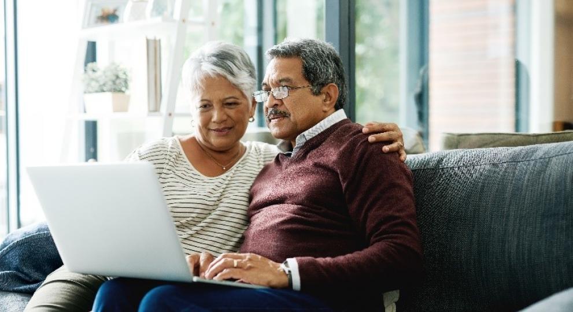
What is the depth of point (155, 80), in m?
2.732
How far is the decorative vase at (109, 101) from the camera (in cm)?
292.4
